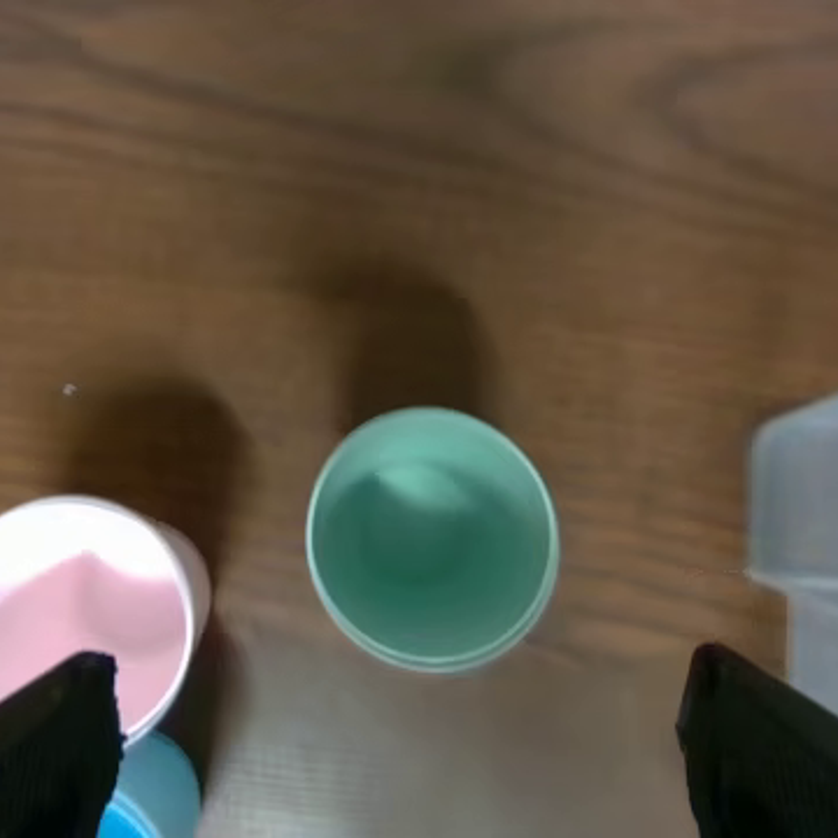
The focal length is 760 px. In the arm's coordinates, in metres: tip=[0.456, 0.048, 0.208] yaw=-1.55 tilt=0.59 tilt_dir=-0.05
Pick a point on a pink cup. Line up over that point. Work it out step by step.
Pink cup: pixel (70, 578)
Spot straight below the gripper: (357, 576)
Offset right in the picture ≈ -0.108 m
Offset up in the picture ≈ 0.000 m
Picture right, in the arm's axes = (cos(yaw), sin(yaw)) = (cos(-1.55), sin(-1.55)) = (0.021, -1.000)
Picture up, in the arm's axes = (-sin(yaw), cos(yaw)) = (1.000, 0.021)
Move = offset right × picture right + offset up × picture up = -0.108 × (0.021, -1.000) + 0.000 × (1.000, 0.021) = (-0.002, 0.108) m
New position = tip + move = (0.456, 0.048) + (-0.002, 0.108) = (0.454, 0.156) m
Length of the move = √((-0.002)² + 0.108²) = 0.108 m
Lined up before moving (within 0.02 m)? 0.108 ≥ 0.02, so no
